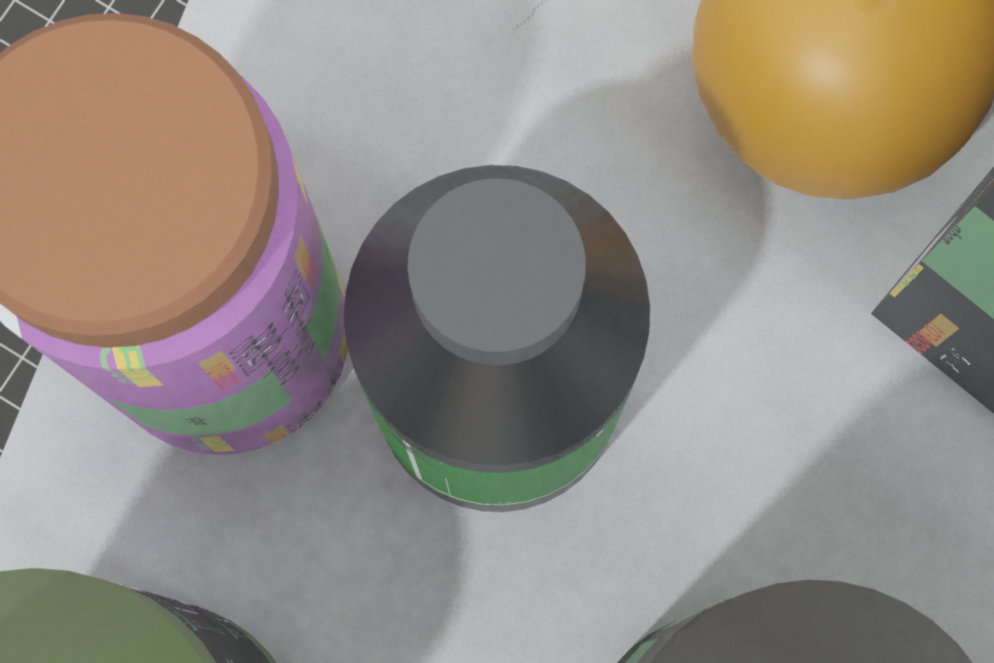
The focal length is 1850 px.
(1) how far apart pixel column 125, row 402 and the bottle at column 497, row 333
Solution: The Euclidean distance from pixel column 125, row 402 to the bottle at column 497, row 333 measures 9.0 centimeters.
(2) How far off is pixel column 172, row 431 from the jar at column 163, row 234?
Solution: A string stretched from the jar at column 163, row 234 to pixel column 172, row 431 would measure 10.3 centimeters.
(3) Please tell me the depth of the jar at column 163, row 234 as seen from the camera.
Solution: The jar at column 163, row 234 has a depth from the camera of 30.2 centimeters.
